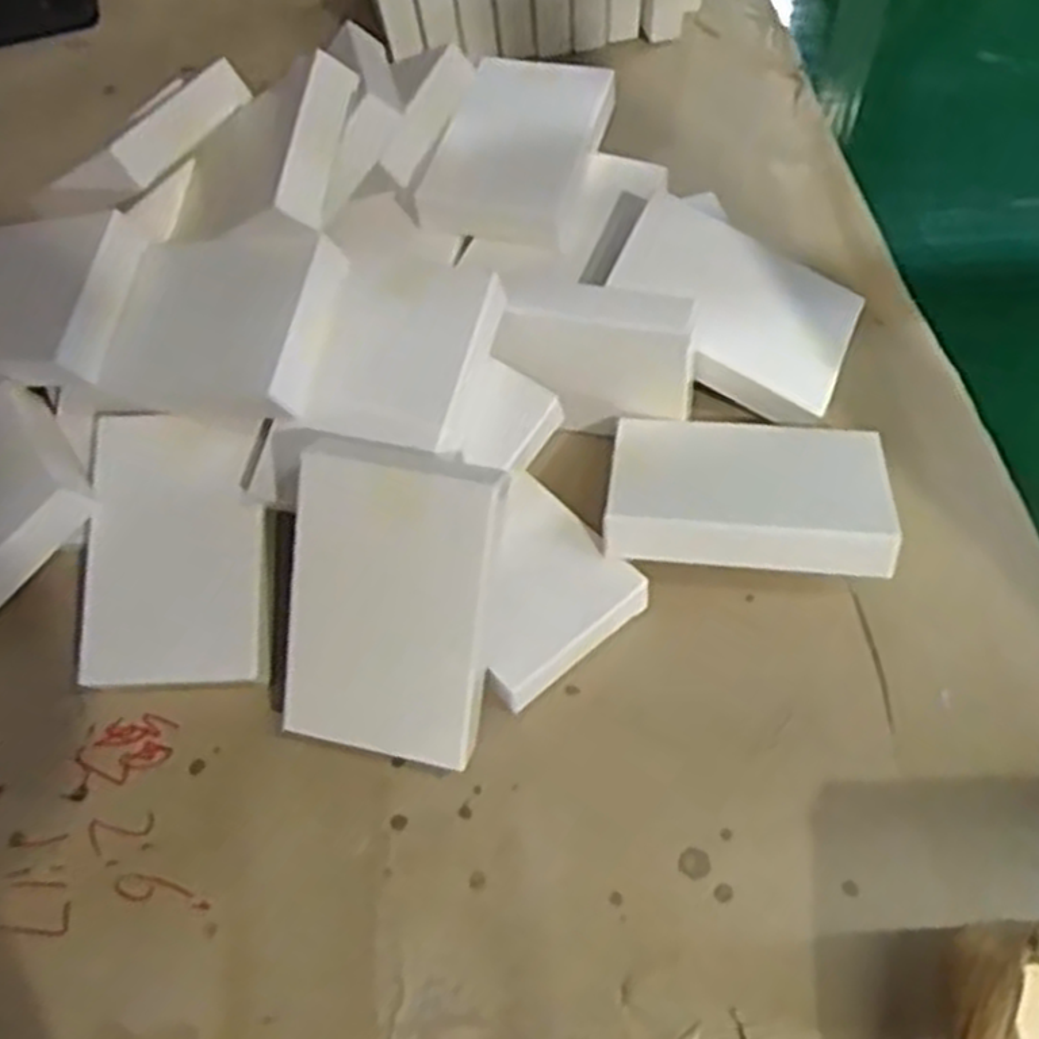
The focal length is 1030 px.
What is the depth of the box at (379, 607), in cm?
37.6
